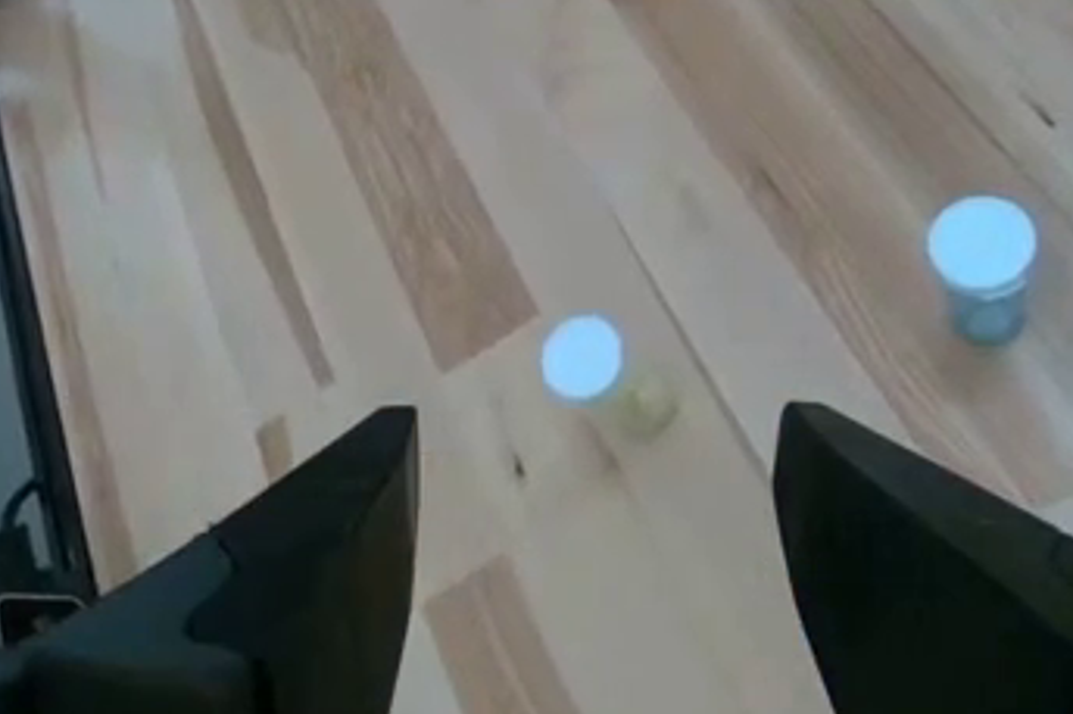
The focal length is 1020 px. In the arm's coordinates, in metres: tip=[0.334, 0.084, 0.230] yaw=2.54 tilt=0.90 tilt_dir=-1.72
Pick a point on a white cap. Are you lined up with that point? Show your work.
White cap: pixel (587, 347)
Where the gripper would land, going straight down: (931, 628)
Gap right in the image ≈ -0.077 m
Gap up in the image ≈ 0.079 m
Image right, in the arm's axes = (cos(yaw), sin(yaw)) = (cos(2.54), sin(2.54)) = (-0.824, 0.566)
Image up, in the arm's axes = (-sin(yaw), cos(yaw)) = (-0.566, -0.824)
Move = gap right * image right + gap up * image up = -0.077 * (-0.824, 0.566) + 0.079 * (-0.566, -0.824) = (0.019, -0.109) m
Goal = tip + move = (0.334, 0.084) + (0.019, -0.109) = (0.353, -0.025) m
Distance to move = sqrt(0.019^2 + (-0.109)^2) = 0.111 m
Lined up (within 0.02 m)? 0.111 >= 0.02, so no
